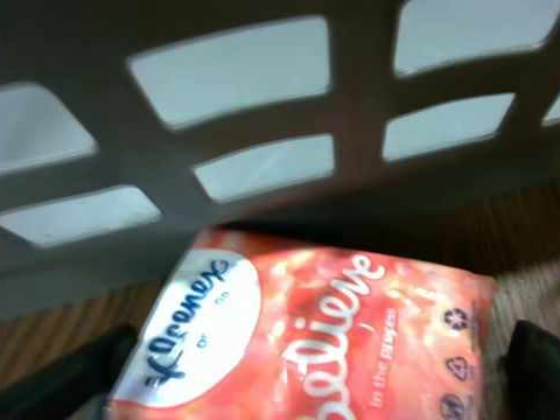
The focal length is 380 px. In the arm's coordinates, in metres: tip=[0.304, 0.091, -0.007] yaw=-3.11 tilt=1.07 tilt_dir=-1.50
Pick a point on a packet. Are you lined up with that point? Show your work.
Packet: at (305, 331)
Going straight down, the gripper lands at: (321, 345)
Gap right in the image ≈ -0.002 m
Gap up in the image ≈ -0.002 m
Image right, in the arm's axes = (cos(yaw), sin(yaw)) = (cos(-3.11), sin(-3.11)) = (-1.000, -0.032)
Image up, in the arm's axes = (-sin(yaw), cos(yaw)) = (0.032, -1.000)
Move = gap right · image right + gap up · image up = -0.002 · (-1.000, -0.032) + (-0.002) · (0.032, -1.000) = (0.002, 0.002) m
Goal = tip + move = (0.304, 0.091) + (0.002, 0.002) = (0.306, 0.093) m
Length of the move = √(0.002² + 0.002²) = 0.003 m
Lined up (within 0.02 m)? 0.003 < 0.02, so yes
